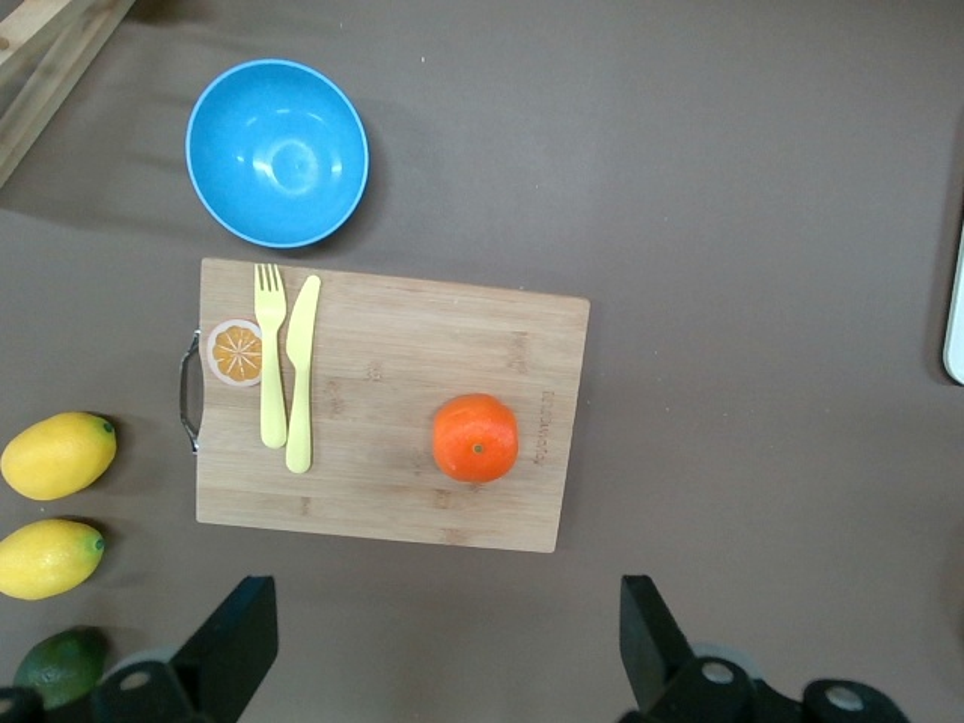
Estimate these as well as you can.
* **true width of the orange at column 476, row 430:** 0.067 m
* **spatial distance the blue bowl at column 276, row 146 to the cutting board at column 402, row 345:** 0.190 m
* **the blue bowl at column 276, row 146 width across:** 0.134 m
